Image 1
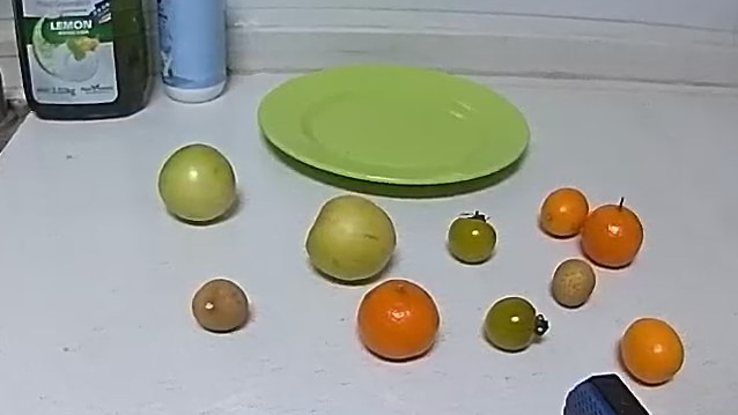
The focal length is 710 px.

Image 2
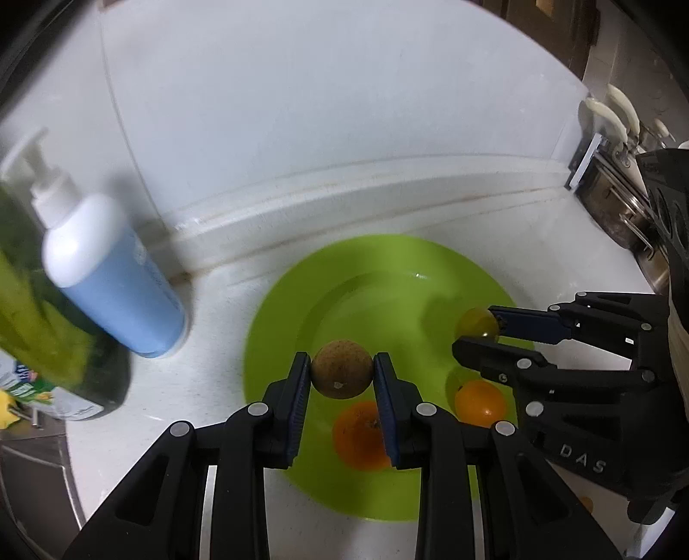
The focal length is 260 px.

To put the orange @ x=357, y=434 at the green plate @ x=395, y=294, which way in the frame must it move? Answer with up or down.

up

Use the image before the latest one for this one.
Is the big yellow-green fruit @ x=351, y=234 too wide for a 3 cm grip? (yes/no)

yes

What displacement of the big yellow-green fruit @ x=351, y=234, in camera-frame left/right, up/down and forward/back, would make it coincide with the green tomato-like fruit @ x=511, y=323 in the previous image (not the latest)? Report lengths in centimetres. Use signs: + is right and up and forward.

8.1, -4.4, -4.3

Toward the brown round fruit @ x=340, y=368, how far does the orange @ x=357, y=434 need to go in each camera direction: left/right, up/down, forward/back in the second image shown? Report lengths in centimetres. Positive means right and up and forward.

-0.9, 4.2, -1.7

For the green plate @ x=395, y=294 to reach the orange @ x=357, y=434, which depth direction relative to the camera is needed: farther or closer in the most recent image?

closer

